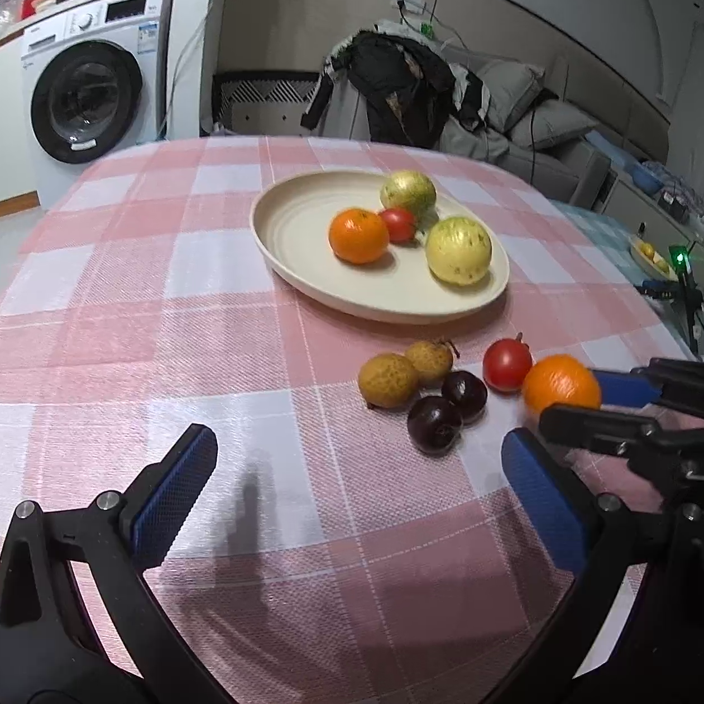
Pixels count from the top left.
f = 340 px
Prompt: If this picture were projected onto a screen, which side would the washing machine at (x=111, y=115) be on for the audience in front: right or left?
Options: left | right
Response: left

Prompt: Which side of the large red tomato at (x=508, y=357), right or left from the camera's view, can a gripper come in from sideways with no risk of bumping the brown scaly round fruit at (x=387, y=379)?
Options: left | right
Response: right

Prompt: Starting your eye at the orange at (x=359, y=234) in the image and moving it to the large red tomato at (x=508, y=357), does your gaze move right or left?
Options: left | right
Response: right

Prompt: If the image were displayed upside down on a monitor, which of the orange at (x=359, y=234) or the large red tomato at (x=508, y=357) would a viewer see further down the screen?
Options: the orange | the large red tomato
Response: the orange

